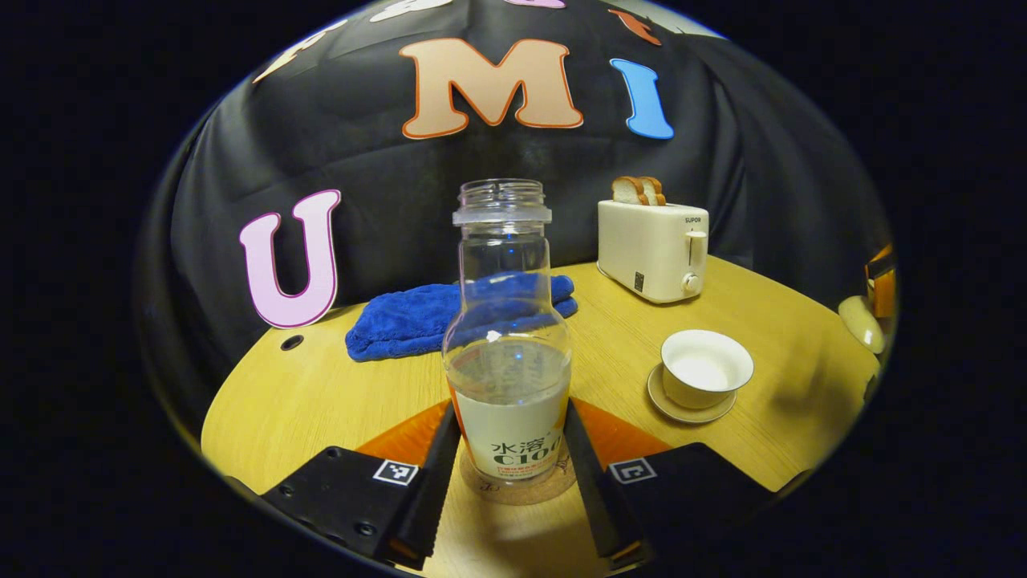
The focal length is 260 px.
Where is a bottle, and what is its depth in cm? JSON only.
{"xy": [508, 335], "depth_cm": 9.0}
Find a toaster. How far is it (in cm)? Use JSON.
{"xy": [654, 238], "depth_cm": 31.4}
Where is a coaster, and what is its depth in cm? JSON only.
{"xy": [690, 416], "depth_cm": 14.4}
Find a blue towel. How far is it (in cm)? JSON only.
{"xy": [404, 319], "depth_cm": 33.8}
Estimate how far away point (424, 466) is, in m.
0.068
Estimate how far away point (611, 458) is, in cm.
7.0
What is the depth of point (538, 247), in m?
0.090
